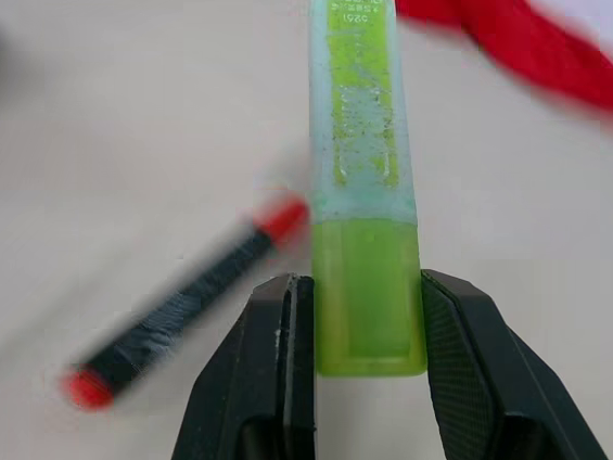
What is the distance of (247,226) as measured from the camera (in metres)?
0.202

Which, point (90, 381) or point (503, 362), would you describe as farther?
point (90, 381)

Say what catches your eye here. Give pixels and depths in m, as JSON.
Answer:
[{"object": "highlighter", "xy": [366, 209], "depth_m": 0.096}]

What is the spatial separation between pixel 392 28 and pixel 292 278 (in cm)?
7.8

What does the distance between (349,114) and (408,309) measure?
50 mm

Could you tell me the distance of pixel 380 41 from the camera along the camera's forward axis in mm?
117

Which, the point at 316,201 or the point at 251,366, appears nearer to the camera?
the point at 251,366

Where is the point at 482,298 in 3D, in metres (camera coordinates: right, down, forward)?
(0.031, 0.012, 0.075)

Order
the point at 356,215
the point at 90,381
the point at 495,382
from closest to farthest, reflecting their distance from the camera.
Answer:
the point at 495,382, the point at 356,215, the point at 90,381

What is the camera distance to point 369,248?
0.302 ft

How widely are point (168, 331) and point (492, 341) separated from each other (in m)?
0.117

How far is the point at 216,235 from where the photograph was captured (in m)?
0.196

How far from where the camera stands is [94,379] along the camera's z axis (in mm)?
132

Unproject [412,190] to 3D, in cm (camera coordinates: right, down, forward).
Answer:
(2.5, -0.9, 10.2)

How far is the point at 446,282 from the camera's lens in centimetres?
8.4

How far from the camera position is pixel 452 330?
0.234 ft

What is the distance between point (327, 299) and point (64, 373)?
0.110 metres

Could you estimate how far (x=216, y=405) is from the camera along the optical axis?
0.061m
